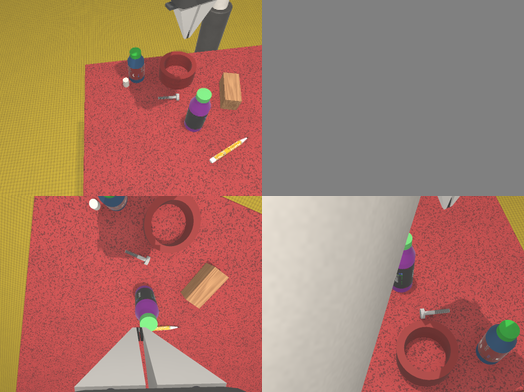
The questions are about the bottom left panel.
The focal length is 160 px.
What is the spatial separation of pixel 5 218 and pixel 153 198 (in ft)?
3.31

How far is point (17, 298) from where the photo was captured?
111.8 centimetres

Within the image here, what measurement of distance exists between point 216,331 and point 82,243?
0.41 meters

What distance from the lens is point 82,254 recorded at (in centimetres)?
36.2

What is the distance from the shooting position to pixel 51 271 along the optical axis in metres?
0.38

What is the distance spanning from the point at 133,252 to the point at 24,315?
0.33 metres

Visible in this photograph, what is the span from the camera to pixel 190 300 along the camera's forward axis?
349 millimetres

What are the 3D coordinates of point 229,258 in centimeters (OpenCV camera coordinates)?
(22.0, -7.9, 35.7)

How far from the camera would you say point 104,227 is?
0.34m

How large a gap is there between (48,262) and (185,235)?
1.002ft

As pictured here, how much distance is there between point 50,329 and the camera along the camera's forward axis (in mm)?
439

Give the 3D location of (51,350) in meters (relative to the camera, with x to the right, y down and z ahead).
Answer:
(-0.236, 0.168, 0.466)

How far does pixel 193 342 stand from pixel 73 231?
0.41 meters

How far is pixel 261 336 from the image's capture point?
431 millimetres

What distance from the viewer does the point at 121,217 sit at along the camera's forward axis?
13.09 inches

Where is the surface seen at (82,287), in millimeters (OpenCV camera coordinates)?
(-118, -16, 391)

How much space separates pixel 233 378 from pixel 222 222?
45.9 cm

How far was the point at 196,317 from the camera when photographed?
0.41m
